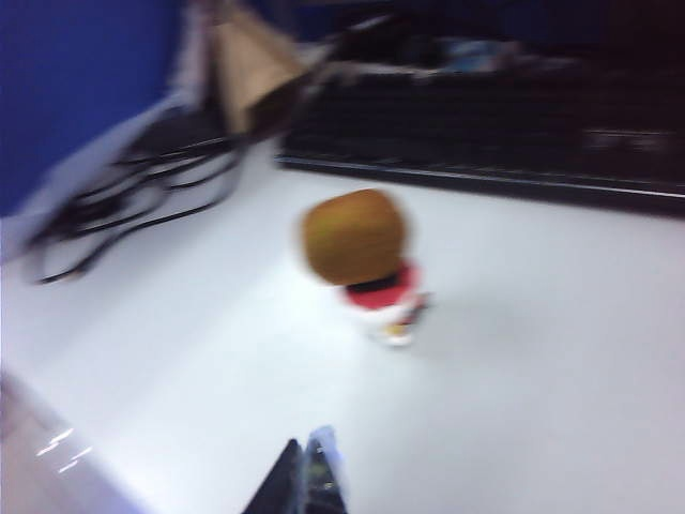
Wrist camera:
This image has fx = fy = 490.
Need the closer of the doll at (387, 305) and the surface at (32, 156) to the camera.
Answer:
Looks like the doll at (387, 305).
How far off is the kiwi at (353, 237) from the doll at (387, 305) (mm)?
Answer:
Somewhere around 52 mm.
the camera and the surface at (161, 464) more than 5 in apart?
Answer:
Yes.
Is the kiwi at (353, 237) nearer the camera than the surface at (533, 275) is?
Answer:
Yes.
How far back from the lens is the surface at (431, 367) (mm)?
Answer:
Estimated at 310 mm.
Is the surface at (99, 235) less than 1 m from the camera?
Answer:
Yes.
